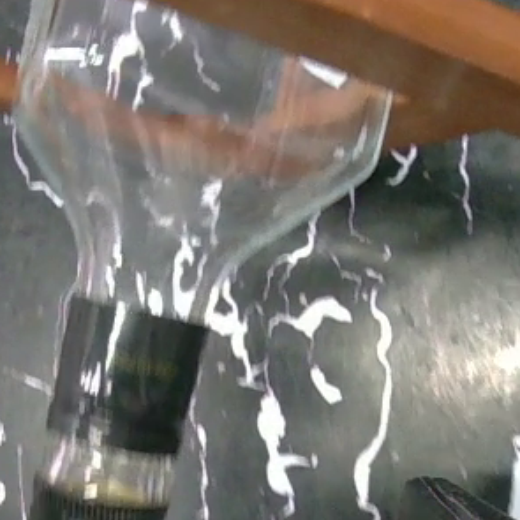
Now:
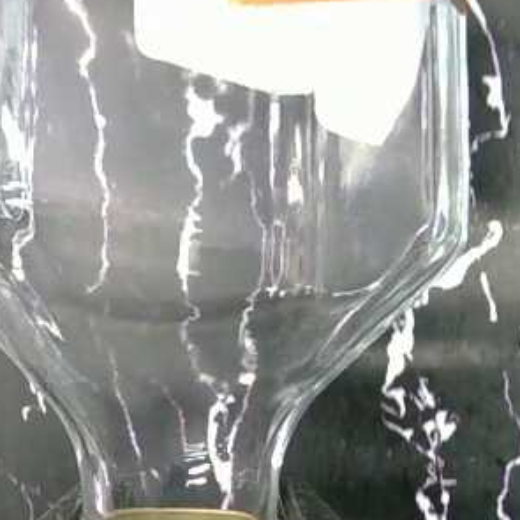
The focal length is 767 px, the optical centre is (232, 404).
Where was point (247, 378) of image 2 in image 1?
moved
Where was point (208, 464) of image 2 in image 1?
moved
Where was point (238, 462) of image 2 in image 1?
moved
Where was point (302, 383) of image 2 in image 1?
moved
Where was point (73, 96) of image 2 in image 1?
out of view
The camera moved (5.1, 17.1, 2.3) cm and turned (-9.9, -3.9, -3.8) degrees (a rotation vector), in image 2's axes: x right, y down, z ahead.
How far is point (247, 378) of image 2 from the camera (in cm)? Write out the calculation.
Match in image 1: it moved, so can't triangulate
Estimated depth: about 10.4 cm
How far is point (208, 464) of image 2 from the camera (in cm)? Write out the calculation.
Match in image 1: it moved, so can't triangulate
Estimated depth: about 11.1 cm
